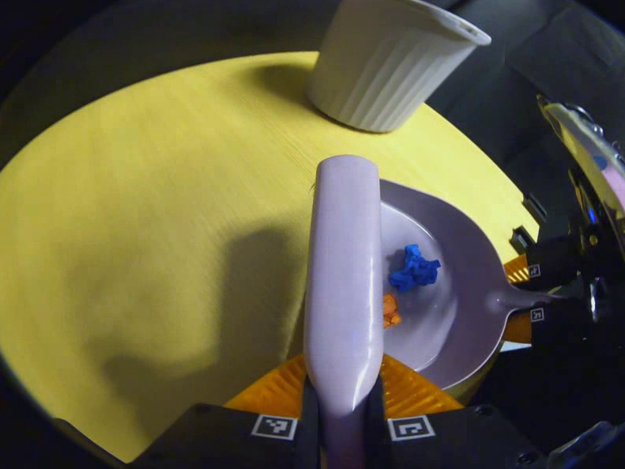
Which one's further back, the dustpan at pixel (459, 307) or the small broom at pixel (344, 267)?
Probably the dustpan.
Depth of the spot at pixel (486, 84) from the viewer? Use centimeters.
Somewhere near 58.5 cm.
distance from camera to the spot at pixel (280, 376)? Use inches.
That's 4.2 in.
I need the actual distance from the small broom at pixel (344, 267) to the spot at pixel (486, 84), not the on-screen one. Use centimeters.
Straight line: 98.4 cm.
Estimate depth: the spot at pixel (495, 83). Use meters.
The depth is 0.561 m.
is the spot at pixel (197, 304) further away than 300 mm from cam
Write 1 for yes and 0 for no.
0
